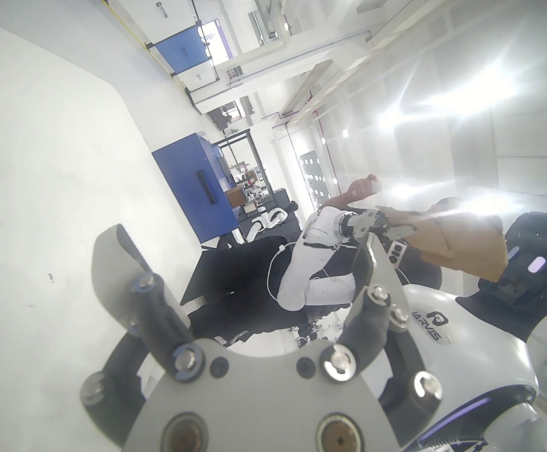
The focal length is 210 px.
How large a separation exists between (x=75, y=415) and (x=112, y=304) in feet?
0.852

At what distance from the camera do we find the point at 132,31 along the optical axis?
3.038m

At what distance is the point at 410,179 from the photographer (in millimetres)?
4703

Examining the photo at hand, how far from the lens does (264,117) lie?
759.5 centimetres

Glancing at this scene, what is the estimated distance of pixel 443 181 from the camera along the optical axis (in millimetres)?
3967

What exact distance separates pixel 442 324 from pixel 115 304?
1.661ft

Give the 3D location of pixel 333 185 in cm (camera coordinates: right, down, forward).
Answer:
(257.9, -151.5, 778.3)

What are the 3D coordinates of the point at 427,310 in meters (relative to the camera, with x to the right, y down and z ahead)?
(0.327, 0.171, 0.395)

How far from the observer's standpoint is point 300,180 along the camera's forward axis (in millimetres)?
7895

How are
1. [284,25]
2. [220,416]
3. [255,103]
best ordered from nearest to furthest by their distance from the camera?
[220,416] < [284,25] < [255,103]

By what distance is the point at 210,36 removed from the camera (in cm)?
495.4

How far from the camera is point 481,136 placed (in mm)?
3002

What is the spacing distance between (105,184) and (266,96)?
8.119m

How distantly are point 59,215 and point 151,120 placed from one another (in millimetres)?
3058

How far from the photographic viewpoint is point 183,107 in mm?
4922

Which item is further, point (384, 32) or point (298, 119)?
point (298, 119)

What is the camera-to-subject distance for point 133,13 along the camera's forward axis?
2.836 m

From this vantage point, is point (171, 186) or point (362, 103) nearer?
point (171, 186)

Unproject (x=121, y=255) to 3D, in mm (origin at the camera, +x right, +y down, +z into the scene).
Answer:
(-58, 12, 80)

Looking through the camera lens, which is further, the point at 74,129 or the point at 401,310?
the point at 74,129

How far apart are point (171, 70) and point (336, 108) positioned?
4820 mm

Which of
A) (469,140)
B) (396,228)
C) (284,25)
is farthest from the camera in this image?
(284,25)

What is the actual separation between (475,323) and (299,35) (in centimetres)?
639.1
